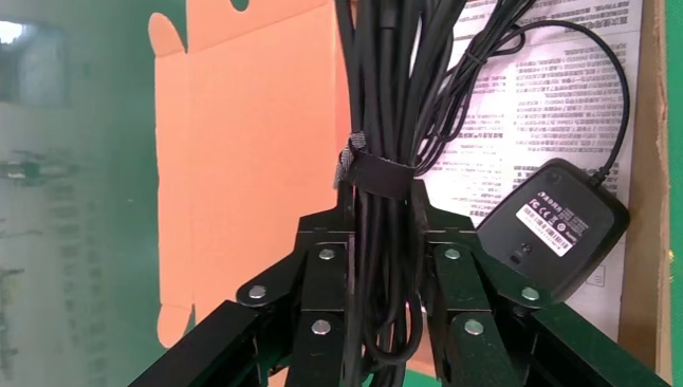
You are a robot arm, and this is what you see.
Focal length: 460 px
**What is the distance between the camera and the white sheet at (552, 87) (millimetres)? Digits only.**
235

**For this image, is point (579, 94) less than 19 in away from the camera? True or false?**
True.

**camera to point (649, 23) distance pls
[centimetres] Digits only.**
20

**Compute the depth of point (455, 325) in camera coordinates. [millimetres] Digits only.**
93

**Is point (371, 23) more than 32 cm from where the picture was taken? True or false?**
False.

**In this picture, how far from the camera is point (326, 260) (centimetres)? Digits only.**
12

